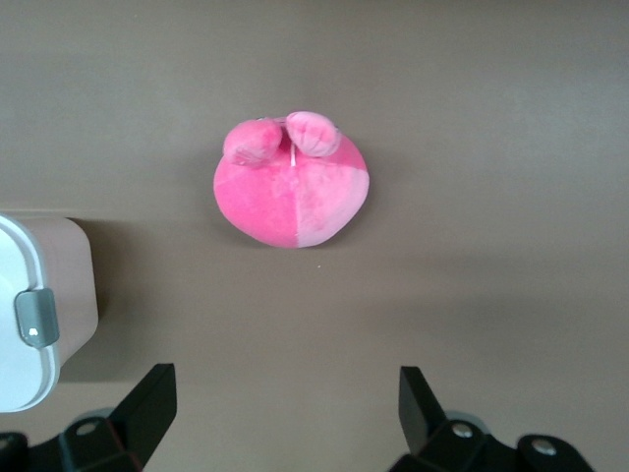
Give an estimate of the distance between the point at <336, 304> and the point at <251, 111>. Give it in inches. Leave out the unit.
11.9
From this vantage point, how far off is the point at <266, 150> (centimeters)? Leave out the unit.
36.8
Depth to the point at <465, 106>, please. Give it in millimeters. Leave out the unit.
521
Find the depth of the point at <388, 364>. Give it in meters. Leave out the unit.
0.589
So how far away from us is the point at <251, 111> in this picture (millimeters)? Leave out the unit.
524
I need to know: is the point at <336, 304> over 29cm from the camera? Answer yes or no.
Yes.
